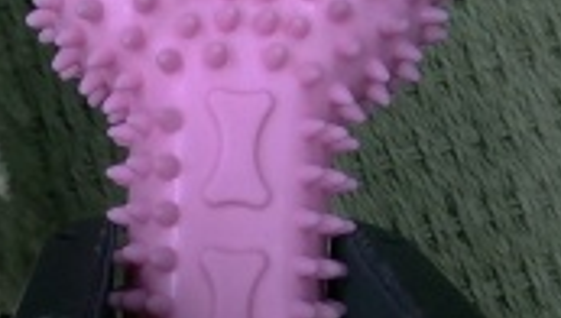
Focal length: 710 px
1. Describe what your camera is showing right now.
A pink rubbery toy with many small spikes and raised bone-shaped outlines sits between dark gripper fingers, above a green textured fabric surface.
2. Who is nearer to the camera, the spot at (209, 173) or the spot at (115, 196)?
the spot at (209, 173)
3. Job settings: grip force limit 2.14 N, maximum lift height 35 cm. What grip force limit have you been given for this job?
2.14 N
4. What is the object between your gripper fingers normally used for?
For a dog to chew
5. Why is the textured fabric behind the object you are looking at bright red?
The fabric isn't red; it is green.
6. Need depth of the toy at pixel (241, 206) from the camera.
0.079 m
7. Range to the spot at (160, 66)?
0.080 m
